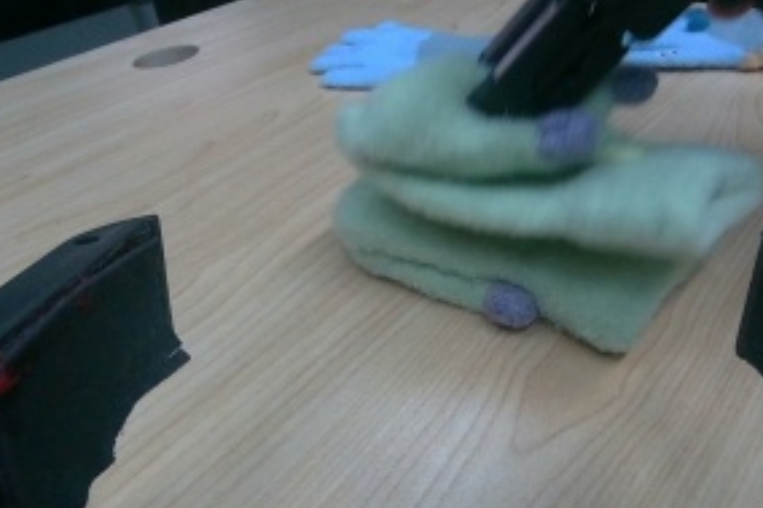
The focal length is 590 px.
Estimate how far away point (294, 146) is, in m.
0.294
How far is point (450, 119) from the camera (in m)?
0.160
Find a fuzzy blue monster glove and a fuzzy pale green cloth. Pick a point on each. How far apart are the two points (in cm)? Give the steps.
Fuzzy blue monster glove: pixel (702, 41), depth ≈ 32.2 cm
Fuzzy pale green cloth: pixel (535, 219), depth ≈ 15.4 cm
Difference across the image ≈ 16.5 cm
Depth difference = 32.2 − 15.4 = 16.8 cm
Distance = √(difference across the image² + depth difference²) = √(16.5² + 16.8²) = 23.5 cm
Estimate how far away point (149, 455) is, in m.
0.154
